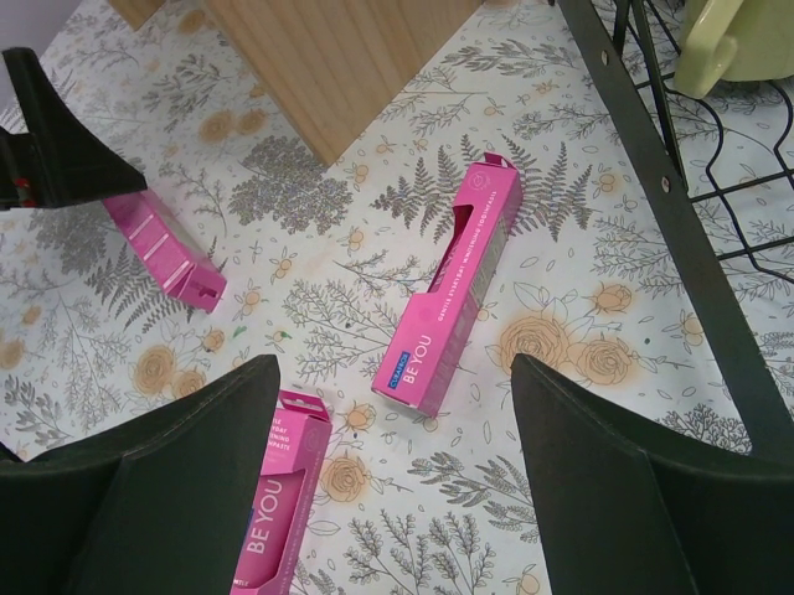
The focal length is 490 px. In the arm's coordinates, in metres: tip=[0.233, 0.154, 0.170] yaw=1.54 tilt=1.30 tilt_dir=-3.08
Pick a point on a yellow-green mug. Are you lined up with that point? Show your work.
Yellow-green mug: pixel (735, 40)
Spot straight below the gripper: (483, 438)
Gap right in the image ≈ 0.159 m
Gap up in the image ≈ 0.191 m
Image right, in the arm's axes = (cos(yaw), sin(yaw)) = (cos(1.54), sin(1.54)) = (0.031, 1.000)
Image up, in the arm's axes = (-sin(yaw), cos(yaw)) = (-1.000, 0.031)
Move = gap right · image right + gap up · image up = 0.159 · (0.031, 1.000) + 0.191 · (-1.000, 0.031) = (-0.186, 0.165) m
Target = tip + move = (0.233, 0.154) + (-0.186, 0.165) = (0.047, 0.319) m
Distance to move = √((-0.186)² + 0.165²) = 0.249 m
Lined up (within 0.02 m)? 0.249 ≥ 0.02, so no
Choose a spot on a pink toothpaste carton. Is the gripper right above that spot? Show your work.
Pink toothpaste carton: pixel (302, 422)
Spot straight below the gripper: (483, 438)
Gap right in the image ≈ -0.102 m
Gap up in the image ≈ 0.009 m
Image right, in the arm's axes = (cos(yaw), sin(yaw)) = (cos(1.54), sin(1.54)) = (0.031, 1.000)
Image up, in the arm's axes = (-sin(yaw), cos(yaw)) = (-1.000, 0.031)
Move = gap right · image right + gap up · image up = -0.102 · (0.031, 1.000) + 0.009 · (-1.000, 0.031) = (-0.012, -0.102) m
Target = tip + move = (0.233, 0.154) + (-0.012, -0.102) = (0.221, 0.052) m
Distance to move = √((-0.012)² + (-0.102)²) = 0.103 m
Lined up (within 0.02 m)? 0.103 ≥ 0.02, so no
